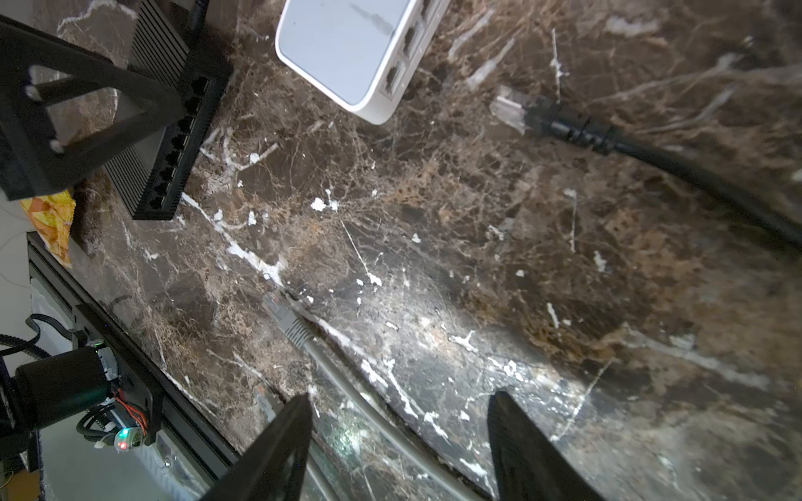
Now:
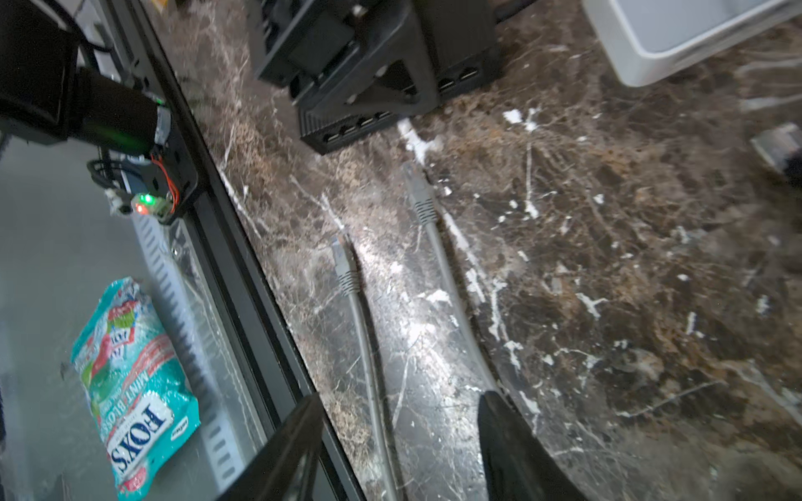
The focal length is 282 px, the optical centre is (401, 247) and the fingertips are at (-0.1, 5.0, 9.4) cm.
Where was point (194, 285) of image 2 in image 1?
[192, 486]
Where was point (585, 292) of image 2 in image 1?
[454, 333]
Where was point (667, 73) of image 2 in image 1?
[398, 95]
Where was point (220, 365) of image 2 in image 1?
out of view
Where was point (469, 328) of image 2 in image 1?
[390, 417]
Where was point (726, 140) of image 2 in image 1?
[477, 124]
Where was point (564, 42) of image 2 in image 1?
[317, 118]
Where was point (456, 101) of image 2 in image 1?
[275, 216]
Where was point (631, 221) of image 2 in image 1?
[450, 244]
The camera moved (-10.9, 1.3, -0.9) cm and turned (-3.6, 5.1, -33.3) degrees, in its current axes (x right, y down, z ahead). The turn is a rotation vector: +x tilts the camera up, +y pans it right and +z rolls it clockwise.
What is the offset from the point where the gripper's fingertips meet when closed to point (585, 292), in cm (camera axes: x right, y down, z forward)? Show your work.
Match in image 1: (454, 333)
Lens distortion: small
Without the rotation = (454, 333) rotated by (3.6, -5.1, 33.3) degrees = (380, 322)
Parallax in x = 380 - 585 = -205 px
Pixels from centre = 380 - 401 = -21 px
Depth = (focal length * move right - pixels from centre * move ahead) / parallax = (282 * (-10.9) - (-21) * (-0.9)) / (-205) = (-3073.8 - 18.9) / (-205) = -3092.7 / (-205) = 15.1 cm
Right of the camera = (x - centre x) * depth / focal length = (585 - 401) * 15.1 / 282 = 9.9 cm
Down from the camera = (y - centre y) * depth / focal length = (292 - 247) * 15.1 / 282 = 2.4 cm
Offset = (right, down, depth) - fingertips = (9.9, 2.4, 15.1) - (-0.1, 5.0, 9.4) = (10.0, -2.6, 5.7) cm
Between the fingers? no
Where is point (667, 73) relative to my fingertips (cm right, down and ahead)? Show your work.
Match in image 1: (398, 95)
Lens distortion: small
Without the rotation = (398, 95) rotated by (3.6, -5.1, 33.3) degrees = (465, 91)
Parallax in x = 465 - 667 = -202 px
Pixels from centre = 465 - 401 = 64 px
Depth = (focal length * move right - pixels from centre * move ahead) / parallax = (282 * (-10.9) - 64 * (-0.9)) / (-202) = (-3073.8 - (-57.6)) / (-202) = -3016.2 / (-202) = 14.9 cm
Right of the camera ~ 14.2 cm
Down from the camera ~ -8.7 cm
Offset = (right, down, depth) - fingertips = (14.2, -8.7, 14.9) - (-0.1, 5.0, 9.4) = (14.3, -13.7, 5.5) cm
Between the fingers? no
